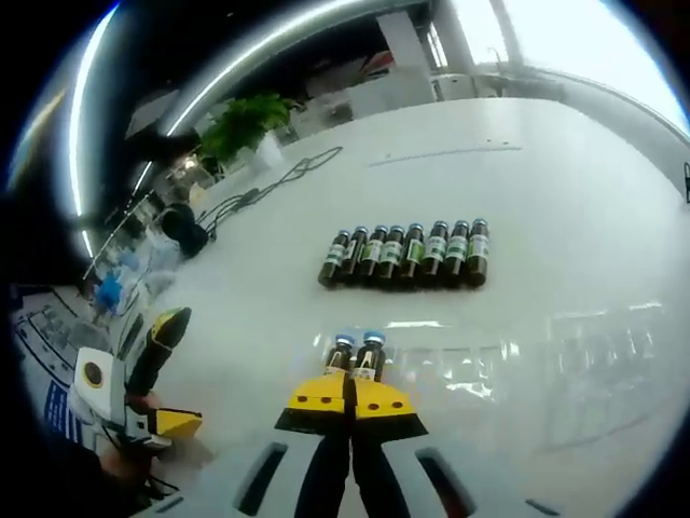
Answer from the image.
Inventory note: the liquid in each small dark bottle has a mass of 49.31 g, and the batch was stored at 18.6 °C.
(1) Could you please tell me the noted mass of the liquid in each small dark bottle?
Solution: The noted mass of the liquid in each bottle is 49.31 g.
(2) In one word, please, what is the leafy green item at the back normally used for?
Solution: Decoration
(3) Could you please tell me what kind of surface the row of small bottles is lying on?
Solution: A white tabletop
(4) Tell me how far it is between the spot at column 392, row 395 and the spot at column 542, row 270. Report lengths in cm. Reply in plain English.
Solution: Between the spot at column 392, row 395 and the spot at column 542, row 270, the distance is 16.2 cm.
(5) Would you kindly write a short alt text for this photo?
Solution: A gripper with yellow-tipped jaws reaches toward small dark vials with blue caps, with more lying in a row beyond them.
